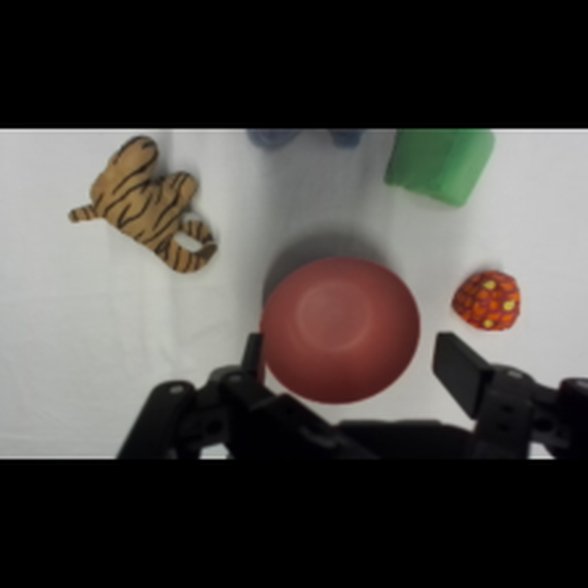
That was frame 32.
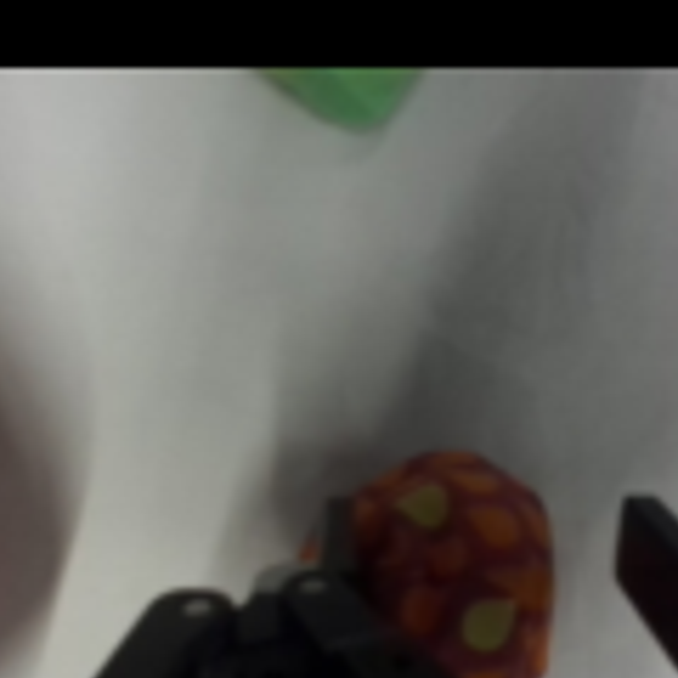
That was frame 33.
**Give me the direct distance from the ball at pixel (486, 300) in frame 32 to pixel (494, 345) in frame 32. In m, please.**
0.105 m

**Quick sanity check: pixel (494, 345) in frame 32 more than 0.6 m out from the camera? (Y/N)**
N

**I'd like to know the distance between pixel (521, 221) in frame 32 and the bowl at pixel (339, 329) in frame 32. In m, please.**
Somewhere around 0.248 m.

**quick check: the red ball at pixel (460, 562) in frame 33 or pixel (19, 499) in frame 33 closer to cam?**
That would be the red ball at pixel (460, 562) in frame 33.

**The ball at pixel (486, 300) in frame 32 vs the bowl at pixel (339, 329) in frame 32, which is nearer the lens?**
The ball is closer to the camera.

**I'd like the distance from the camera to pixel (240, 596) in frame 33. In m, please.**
0.184 m or so.

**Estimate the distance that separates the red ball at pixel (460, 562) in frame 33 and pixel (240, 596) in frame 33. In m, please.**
It's about 0.076 m.

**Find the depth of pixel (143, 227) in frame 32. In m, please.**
Around 0.306 m.

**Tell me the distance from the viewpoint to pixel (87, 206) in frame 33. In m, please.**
It's roughly 0.179 m from the lens.

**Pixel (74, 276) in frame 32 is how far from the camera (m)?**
About 0.385 m.

